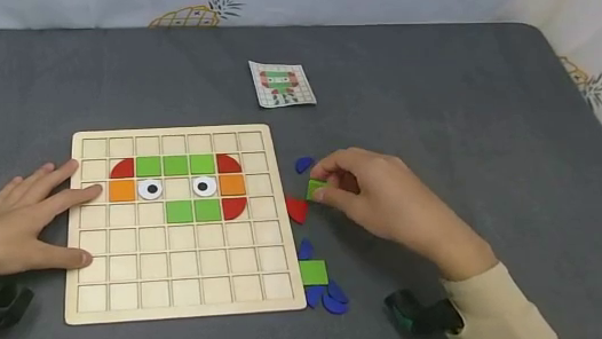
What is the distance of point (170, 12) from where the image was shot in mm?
636

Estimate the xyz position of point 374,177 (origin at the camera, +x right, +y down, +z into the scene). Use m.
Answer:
(0.062, 0.006, 0.493)

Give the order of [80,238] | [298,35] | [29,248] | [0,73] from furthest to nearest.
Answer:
[298,35] > [0,73] > [80,238] > [29,248]

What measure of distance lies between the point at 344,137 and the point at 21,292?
1.274 ft

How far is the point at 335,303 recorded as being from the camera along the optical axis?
0.539 m

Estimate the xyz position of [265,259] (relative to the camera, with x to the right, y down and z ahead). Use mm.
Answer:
(-36, 98, 540)

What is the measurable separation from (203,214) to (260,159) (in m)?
0.098

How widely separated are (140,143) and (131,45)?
0.162 meters

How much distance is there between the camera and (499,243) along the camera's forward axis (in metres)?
0.621

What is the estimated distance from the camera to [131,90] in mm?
597

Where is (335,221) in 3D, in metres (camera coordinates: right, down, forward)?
(0.033, 0.059, 0.584)

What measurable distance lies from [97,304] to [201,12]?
1.340 ft

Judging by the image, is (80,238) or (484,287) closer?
(484,287)

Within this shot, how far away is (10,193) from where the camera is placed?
18.92 inches

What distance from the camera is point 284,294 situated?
1.729ft

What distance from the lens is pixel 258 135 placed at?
60.8cm

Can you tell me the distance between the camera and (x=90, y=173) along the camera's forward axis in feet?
1.751

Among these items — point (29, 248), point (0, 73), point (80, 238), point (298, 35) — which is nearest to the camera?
point (29, 248)

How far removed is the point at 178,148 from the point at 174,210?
80 millimetres

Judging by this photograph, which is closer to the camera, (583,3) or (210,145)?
(210,145)

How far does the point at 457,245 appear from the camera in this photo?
1.537 ft

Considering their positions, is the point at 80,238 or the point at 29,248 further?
the point at 80,238

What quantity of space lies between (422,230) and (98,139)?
340mm
